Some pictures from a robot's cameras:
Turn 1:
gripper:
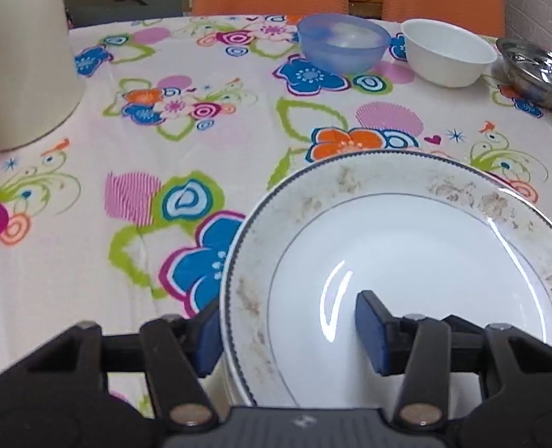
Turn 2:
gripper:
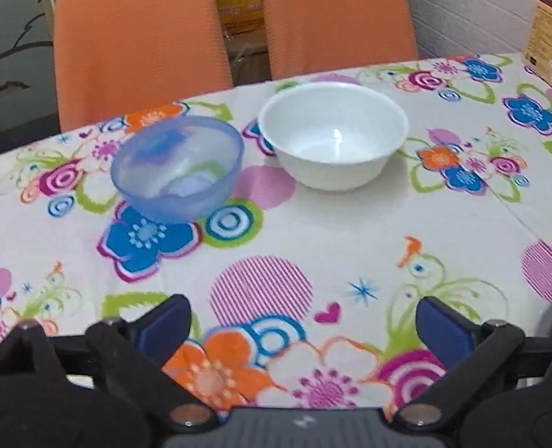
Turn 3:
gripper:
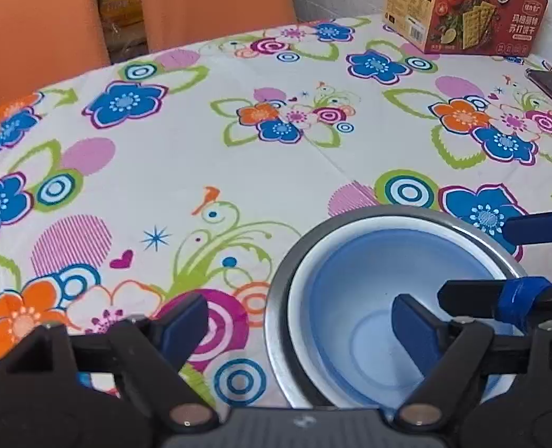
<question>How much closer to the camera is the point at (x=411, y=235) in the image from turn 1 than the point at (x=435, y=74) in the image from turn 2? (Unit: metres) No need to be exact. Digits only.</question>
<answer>0.26</answer>
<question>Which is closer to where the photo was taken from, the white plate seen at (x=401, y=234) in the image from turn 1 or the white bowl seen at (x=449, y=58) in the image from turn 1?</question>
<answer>white plate</answer>
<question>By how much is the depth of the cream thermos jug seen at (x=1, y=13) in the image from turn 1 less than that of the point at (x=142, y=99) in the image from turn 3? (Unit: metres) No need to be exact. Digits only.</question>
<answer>0.15</answer>
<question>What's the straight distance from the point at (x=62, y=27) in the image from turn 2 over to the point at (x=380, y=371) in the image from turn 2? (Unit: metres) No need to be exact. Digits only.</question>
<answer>0.82</answer>
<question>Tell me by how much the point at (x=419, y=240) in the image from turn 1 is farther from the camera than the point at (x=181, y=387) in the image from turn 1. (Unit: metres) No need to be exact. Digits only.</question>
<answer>0.11</answer>
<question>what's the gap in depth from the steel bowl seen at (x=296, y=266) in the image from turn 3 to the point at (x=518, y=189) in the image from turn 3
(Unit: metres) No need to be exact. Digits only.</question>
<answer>0.11</answer>
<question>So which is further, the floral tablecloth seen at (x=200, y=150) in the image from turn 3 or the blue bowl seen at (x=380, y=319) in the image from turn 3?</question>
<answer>floral tablecloth</answer>
